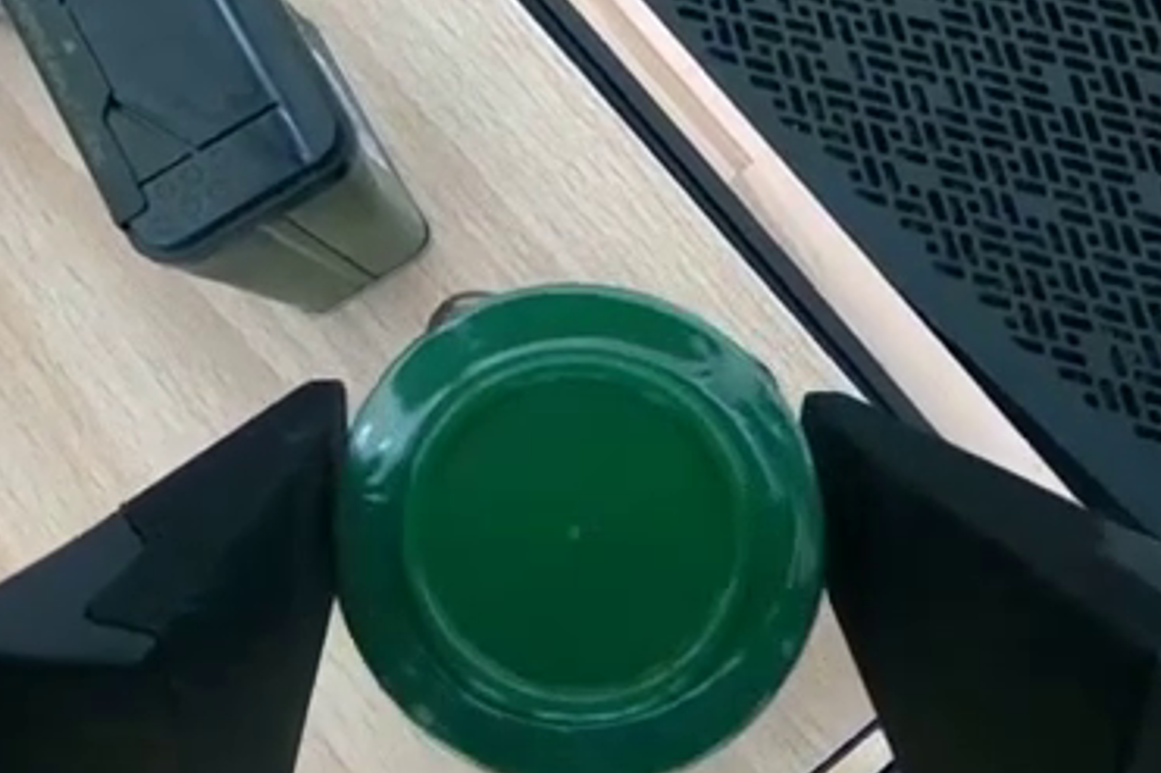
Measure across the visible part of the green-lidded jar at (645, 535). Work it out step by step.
Physical size ≈ 4.4 cm
Opposite edges: (336, 535), (824, 535)
Apparent size = 824 - 336 = 488 px
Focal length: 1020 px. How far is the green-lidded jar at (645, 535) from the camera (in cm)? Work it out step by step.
Distance = focal length × physical size / apparent size = 1020 × 4.4 / 488 = 9.2 cm
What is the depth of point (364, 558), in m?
0.09
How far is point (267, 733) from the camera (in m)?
0.08
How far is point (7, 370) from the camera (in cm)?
20.6
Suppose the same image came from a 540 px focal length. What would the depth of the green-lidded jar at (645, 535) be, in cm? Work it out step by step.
Distance = focal length × physical size / apparent size = 540 × 4.4 / 488 = 4.9 cm
